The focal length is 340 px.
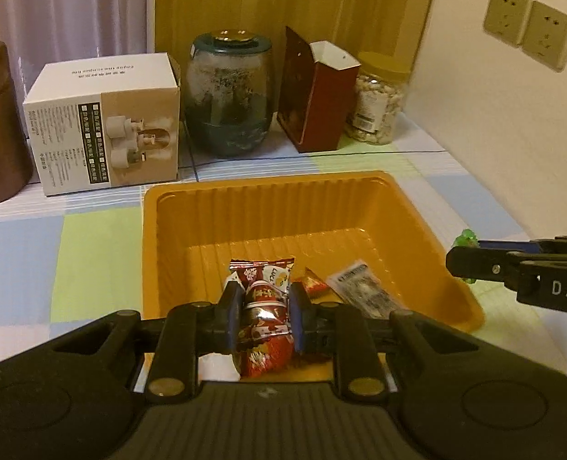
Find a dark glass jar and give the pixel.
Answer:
(229, 95)

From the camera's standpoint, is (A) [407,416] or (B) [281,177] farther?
(B) [281,177]

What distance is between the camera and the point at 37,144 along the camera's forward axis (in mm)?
303

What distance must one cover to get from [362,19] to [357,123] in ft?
0.630

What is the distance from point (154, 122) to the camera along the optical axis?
1.146 ft

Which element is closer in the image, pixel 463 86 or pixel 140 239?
pixel 140 239

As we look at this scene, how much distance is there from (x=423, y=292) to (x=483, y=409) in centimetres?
28.4

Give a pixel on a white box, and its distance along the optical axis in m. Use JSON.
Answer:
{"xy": [107, 128], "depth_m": 0.329}

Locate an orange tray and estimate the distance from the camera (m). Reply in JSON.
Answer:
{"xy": [413, 210], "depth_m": 0.341}

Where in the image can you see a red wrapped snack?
[264,319]

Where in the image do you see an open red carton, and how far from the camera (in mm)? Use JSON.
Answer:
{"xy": [317, 99], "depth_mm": 437}

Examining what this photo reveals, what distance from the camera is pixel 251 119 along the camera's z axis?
1.380ft

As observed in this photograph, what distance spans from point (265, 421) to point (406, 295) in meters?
0.312

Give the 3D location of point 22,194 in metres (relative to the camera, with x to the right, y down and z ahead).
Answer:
(-0.337, -0.041, 0.348)

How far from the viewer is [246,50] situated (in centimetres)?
36.7

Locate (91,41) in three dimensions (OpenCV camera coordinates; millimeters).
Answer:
(-704, -685, 971)

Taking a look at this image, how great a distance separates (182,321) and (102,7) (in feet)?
4.223

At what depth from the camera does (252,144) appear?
45.3 cm

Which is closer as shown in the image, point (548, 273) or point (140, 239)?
point (548, 273)

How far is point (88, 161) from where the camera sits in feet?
1.135

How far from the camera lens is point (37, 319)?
0.818 ft

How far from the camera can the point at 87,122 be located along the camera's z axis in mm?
314
